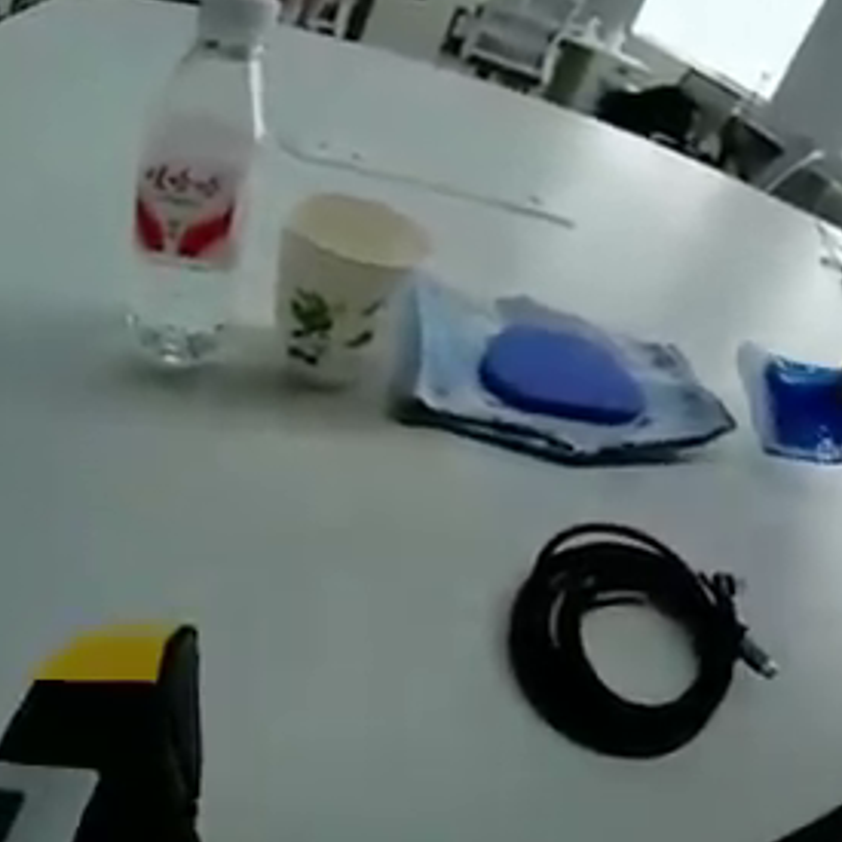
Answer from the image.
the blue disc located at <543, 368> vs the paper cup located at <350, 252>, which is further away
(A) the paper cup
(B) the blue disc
(B)

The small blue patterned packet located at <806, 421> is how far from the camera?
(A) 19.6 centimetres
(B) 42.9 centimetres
(B)

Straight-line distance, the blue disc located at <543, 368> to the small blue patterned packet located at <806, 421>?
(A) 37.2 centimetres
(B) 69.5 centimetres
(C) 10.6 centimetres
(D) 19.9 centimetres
(D)

